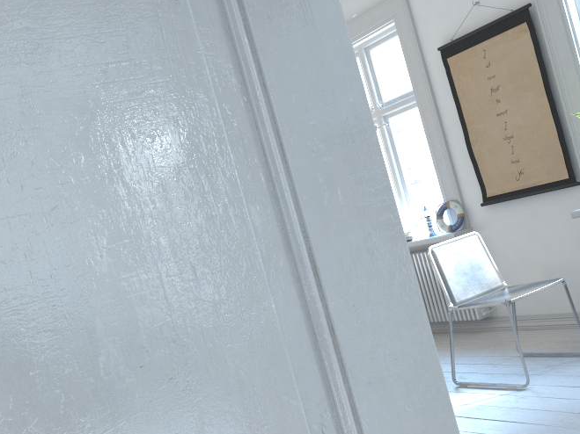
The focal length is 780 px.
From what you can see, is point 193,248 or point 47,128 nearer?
point 47,128

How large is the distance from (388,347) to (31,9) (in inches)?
18.9

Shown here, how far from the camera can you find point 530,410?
367 cm

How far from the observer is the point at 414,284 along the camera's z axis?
2.79 ft

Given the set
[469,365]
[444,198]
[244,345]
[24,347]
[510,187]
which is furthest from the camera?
[444,198]

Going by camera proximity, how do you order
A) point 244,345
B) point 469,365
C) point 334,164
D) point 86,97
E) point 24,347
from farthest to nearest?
point 469,365, point 334,164, point 244,345, point 86,97, point 24,347

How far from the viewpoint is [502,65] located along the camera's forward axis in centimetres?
510

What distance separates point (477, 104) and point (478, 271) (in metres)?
1.33

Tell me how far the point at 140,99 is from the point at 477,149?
16.2 ft

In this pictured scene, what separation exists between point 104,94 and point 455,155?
5147 mm

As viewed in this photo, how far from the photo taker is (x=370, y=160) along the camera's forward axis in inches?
33.2

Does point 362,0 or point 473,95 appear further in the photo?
point 362,0

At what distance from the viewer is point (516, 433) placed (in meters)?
3.41

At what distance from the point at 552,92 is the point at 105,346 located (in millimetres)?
4677

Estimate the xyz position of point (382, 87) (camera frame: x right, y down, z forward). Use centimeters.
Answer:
(72, -102, 628)

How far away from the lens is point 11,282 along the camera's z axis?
0.62 meters

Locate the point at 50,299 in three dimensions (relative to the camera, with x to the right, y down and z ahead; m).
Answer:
(-0.20, 0.07, 0.64)

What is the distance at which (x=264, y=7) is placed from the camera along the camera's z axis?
80 centimetres

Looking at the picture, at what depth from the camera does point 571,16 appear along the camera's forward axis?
4699mm

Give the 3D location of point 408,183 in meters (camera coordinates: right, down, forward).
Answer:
(0.94, -0.27, 6.28)

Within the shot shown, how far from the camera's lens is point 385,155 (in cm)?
639

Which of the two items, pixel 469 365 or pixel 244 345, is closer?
pixel 244 345

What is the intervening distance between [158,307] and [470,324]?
5417 millimetres
